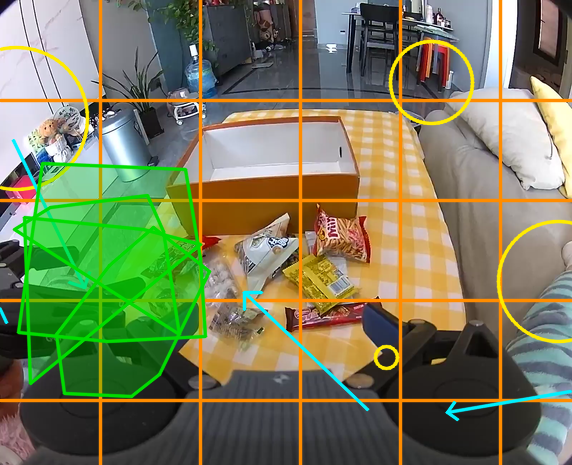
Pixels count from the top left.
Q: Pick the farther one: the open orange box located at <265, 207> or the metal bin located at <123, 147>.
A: the metal bin
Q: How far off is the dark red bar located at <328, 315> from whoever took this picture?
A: 0.328m
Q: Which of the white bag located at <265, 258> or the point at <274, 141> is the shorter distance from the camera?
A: the white bag located at <265, 258>
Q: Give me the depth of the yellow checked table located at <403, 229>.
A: 0.427m
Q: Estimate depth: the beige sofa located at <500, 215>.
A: 0.447m
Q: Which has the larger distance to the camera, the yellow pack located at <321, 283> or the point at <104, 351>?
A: the yellow pack located at <321, 283>
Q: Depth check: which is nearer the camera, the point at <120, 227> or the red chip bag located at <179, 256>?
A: the red chip bag located at <179, 256>
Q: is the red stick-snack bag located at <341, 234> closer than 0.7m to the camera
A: yep
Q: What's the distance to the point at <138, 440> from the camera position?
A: 0.034m
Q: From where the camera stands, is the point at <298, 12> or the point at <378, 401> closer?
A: the point at <378, 401>
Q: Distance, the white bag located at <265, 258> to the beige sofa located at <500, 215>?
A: 0.520m
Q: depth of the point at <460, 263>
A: 0.528m
